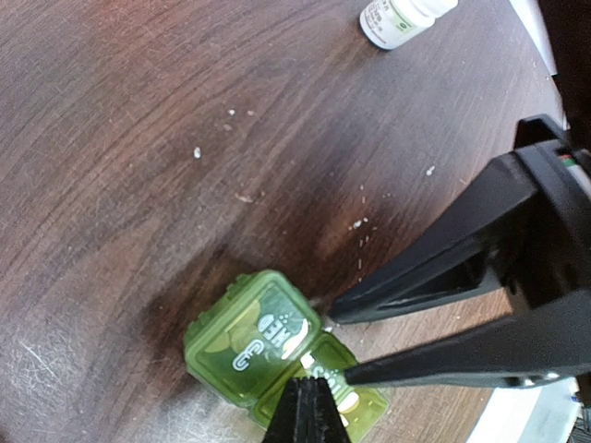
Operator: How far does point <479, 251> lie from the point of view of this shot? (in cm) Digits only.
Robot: 9.8
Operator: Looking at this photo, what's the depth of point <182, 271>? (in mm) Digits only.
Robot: 104
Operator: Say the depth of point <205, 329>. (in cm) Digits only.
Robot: 8.4
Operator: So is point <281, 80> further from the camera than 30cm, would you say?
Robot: Nope
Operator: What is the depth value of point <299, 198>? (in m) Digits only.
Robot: 0.126
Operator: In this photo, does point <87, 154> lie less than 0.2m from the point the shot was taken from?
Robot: Yep
